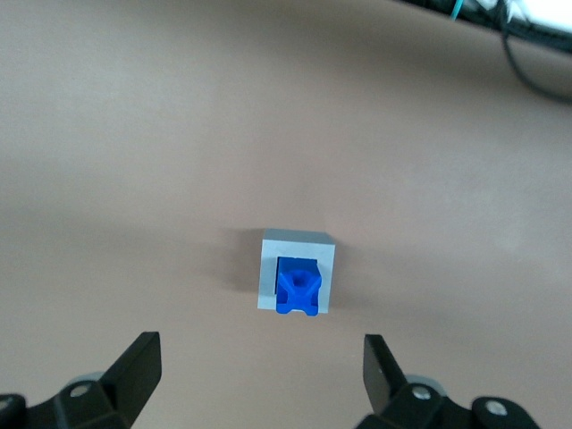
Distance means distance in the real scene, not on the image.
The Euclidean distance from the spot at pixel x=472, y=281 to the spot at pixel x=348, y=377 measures 9 inches.
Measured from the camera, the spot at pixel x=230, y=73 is 18 inches away.
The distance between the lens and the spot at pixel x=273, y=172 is 19 inches.
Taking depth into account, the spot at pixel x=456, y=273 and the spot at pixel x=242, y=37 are 18 inches apart.
